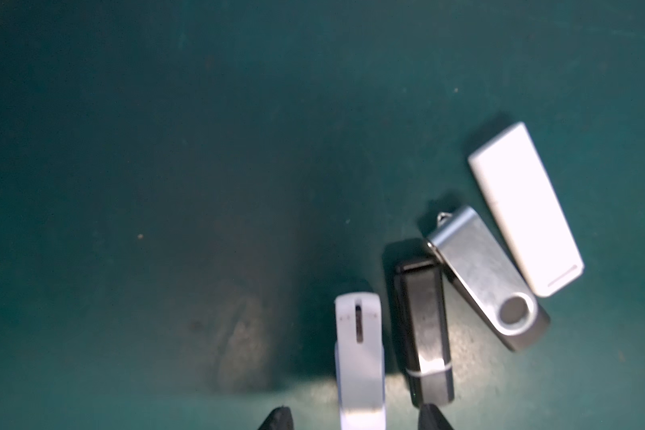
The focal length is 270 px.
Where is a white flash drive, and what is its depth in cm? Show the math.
Pixel: (507, 168)
Edges: (494, 138), (561, 287)
Size in the image = √((561 - 494)² + (287 - 138)²) = 163 px
True size ≈ 5.7 cm
Distance from the camera = focal length × true size / size in the image = 270 × 5.7 / 163 = 9.4 cm
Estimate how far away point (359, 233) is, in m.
0.10
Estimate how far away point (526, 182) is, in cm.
9.0
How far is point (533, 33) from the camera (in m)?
0.08
